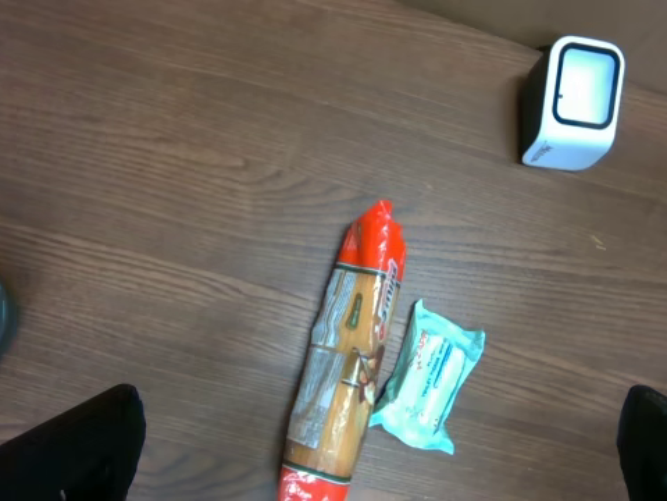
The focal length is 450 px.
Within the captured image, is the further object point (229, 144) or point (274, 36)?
point (274, 36)

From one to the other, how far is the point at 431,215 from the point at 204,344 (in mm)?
266

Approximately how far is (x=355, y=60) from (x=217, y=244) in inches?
10.30

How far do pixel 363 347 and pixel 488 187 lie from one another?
241 millimetres

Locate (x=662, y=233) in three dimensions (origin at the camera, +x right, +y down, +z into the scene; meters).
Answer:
(0.401, -0.021, 0.512)

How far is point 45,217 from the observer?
44.9cm

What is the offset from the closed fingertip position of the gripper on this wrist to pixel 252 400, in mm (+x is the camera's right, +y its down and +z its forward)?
(-83, 106, 334)

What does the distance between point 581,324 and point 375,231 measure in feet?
0.852

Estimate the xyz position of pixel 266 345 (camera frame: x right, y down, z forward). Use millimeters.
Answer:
(-64, 92, 441)

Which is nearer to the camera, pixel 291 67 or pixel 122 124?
pixel 122 124

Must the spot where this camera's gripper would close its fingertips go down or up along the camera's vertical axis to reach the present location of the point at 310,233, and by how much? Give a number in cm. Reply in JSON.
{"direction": "up", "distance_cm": 5.2}

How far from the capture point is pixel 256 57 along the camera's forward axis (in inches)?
20.03

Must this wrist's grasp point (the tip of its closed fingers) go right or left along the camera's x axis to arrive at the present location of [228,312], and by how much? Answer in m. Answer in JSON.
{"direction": "left", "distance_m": 0.108}

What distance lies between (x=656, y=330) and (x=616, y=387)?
8.7 centimetres

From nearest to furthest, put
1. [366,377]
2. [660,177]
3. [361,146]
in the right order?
1. [366,377]
2. [361,146]
3. [660,177]

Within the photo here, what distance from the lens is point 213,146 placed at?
1.577 ft

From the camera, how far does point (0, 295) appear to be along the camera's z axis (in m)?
0.401

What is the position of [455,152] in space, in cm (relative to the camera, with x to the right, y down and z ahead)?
(14.0, -11.2, 50.8)

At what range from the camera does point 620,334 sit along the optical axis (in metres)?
0.479

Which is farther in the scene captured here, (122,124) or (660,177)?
(660,177)

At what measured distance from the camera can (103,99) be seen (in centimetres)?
48.0

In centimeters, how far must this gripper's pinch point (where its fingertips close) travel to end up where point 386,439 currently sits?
37.1

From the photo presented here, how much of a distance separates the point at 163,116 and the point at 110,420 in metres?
0.452

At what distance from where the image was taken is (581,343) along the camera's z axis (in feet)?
1.549

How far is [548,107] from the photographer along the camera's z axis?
45.7 centimetres

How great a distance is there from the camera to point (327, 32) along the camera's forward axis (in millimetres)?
525

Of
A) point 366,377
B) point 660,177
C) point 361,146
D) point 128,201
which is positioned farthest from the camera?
point 660,177
